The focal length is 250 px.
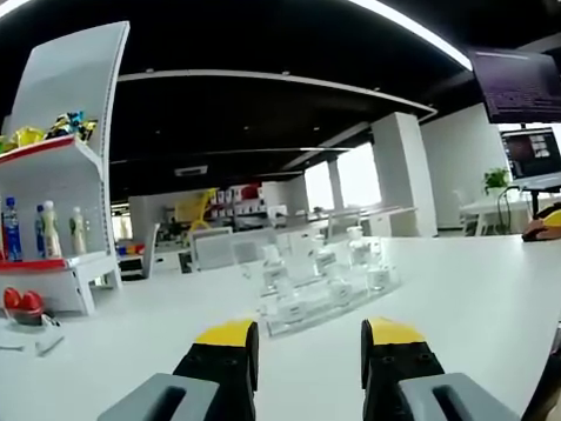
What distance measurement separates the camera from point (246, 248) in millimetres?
1310

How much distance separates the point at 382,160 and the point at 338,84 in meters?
1.992

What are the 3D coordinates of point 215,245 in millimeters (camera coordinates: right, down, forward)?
(-334, 178, 1247)

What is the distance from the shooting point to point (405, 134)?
13.212ft

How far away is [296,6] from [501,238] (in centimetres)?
249.9

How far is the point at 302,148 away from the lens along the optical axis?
215.28 inches

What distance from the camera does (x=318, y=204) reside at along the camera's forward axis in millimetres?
5656

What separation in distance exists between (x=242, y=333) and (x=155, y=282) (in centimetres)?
106.2

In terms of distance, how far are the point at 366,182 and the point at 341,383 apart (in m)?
5.426

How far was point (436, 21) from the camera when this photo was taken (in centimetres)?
177.2

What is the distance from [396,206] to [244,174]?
346.7 centimetres

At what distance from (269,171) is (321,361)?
559.7cm

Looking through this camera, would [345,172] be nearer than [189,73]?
No

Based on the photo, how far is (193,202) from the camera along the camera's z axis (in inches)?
107.89

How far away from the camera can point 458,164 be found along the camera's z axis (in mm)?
4068

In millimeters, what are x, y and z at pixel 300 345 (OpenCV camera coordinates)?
(28, 220, 365)

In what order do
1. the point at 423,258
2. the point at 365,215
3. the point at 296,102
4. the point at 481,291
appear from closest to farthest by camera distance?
1. the point at 481,291
2. the point at 423,258
3. the point at 365,215
4. the point at 296,102

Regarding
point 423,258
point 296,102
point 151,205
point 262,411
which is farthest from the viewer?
point 151,205

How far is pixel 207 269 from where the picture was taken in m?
1.186

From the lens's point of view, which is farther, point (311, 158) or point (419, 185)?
point (311, 158)

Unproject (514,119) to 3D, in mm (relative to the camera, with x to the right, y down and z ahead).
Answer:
(891, -348, 587)

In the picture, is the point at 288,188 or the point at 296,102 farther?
the point at 288,188

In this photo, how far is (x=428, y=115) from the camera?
4.312 m
